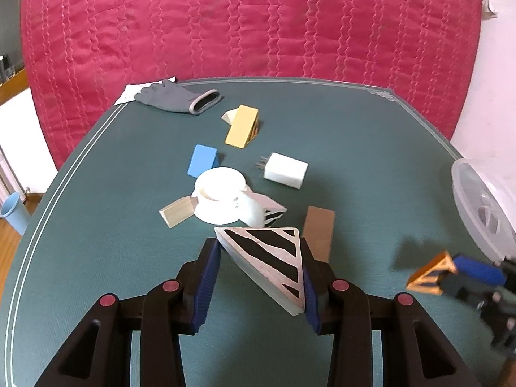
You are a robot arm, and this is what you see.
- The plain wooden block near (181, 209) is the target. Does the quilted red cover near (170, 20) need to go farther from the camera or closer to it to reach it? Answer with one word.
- Closer
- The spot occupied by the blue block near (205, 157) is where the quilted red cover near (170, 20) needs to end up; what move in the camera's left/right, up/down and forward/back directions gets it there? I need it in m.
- 0.154 m right / 0.377 m down / 0.157 m back
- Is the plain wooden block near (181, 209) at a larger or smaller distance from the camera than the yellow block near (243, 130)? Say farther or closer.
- Closer
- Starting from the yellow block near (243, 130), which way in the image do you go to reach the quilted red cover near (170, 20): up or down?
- Up
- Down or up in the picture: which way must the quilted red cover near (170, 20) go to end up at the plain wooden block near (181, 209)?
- Down
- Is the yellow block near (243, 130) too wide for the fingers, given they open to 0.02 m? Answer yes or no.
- Yes
